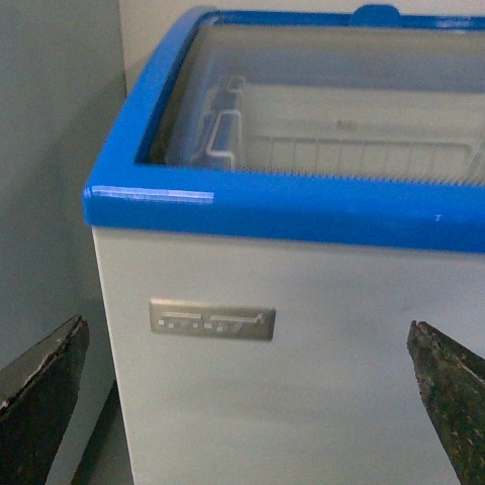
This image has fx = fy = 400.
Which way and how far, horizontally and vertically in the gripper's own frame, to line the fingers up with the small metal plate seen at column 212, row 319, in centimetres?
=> left: 0.8cm, down: 8.4cm
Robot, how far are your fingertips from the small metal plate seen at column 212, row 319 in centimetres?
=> 13.6cm
